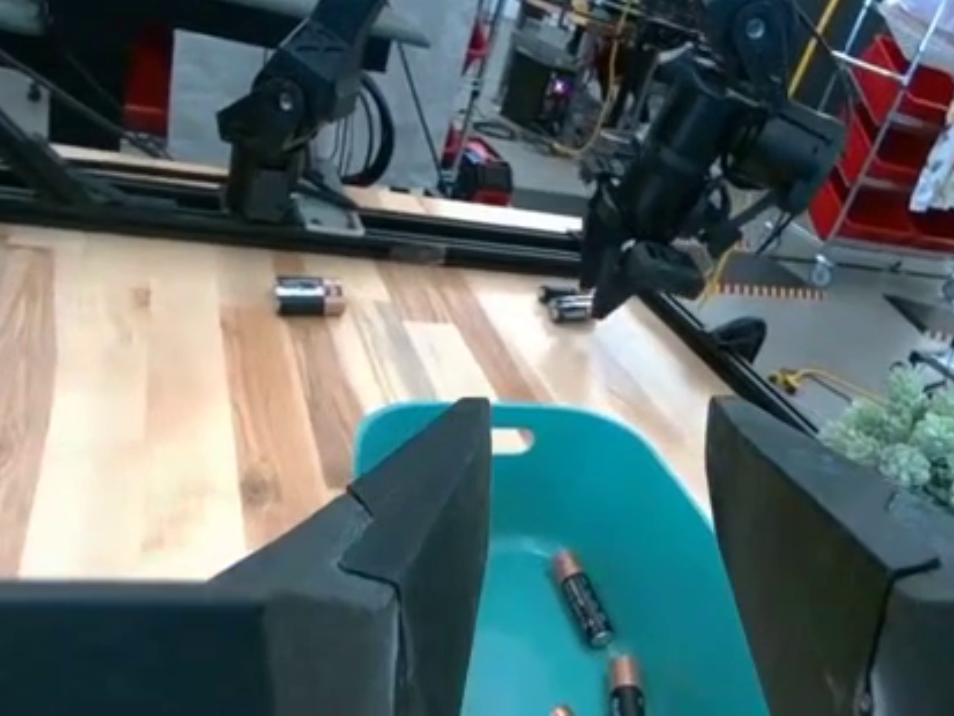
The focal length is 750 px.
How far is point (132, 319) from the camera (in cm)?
47.4
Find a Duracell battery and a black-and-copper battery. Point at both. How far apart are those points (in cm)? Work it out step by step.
Duracell battery: at (583, 601), depth ≈ 35.3 cm
Black-and-copper battery: at (310, 296), depth ≈ 53.8 cm
Gap across the image ≈ 23.2 cm
Depth gap = 53.8 − 35.3 = 18.5 cm
Distance = √(gap across the image² + depth gap²) = √(23.2² + 18.5²) = 29.7 cm
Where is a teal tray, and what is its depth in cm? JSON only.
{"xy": [592, 497], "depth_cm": 37.8}
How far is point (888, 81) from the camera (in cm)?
349.9
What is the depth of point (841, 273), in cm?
405.7
